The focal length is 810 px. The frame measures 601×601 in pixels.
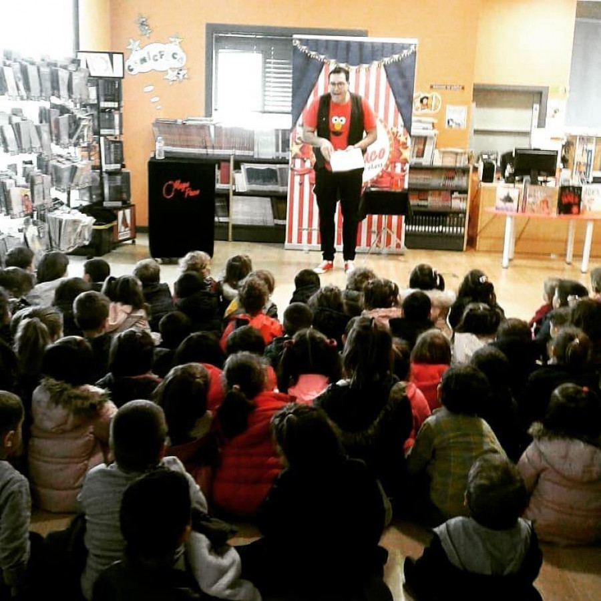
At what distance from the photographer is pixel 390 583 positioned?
95.4 inches

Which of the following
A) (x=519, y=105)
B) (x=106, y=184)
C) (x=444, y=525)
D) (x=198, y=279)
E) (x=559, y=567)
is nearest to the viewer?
(x=444, y=525)

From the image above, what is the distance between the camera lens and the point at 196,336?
3.10 metres

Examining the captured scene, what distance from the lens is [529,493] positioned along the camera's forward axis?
2.67 metres

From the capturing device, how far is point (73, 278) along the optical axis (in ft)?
12.6

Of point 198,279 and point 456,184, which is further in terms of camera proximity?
point 456,184

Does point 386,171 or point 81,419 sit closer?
point 81,419

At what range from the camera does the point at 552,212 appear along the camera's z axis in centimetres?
772

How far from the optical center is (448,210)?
881 centimetres

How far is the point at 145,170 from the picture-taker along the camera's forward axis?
9.30m

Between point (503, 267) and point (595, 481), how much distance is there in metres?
5.41

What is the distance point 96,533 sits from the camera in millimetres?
2088

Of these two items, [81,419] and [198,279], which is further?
[198,279]

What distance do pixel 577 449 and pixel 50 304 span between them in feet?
8.51

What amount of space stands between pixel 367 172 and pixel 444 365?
5.14m

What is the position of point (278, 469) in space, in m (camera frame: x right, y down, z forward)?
(-0.07, 0.56, 2.68)

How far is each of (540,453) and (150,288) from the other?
2340mm

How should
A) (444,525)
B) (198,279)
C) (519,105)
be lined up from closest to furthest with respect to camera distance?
1. (444,525)
2. (198,279)
3. (519,105)

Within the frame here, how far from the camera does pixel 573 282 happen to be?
167 inches

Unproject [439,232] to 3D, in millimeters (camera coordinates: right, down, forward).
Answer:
(1528, -755, 8875)

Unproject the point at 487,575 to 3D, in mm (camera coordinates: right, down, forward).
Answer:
(477, 700, 2051)

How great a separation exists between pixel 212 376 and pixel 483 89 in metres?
7.67

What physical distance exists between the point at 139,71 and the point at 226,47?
3.29ft
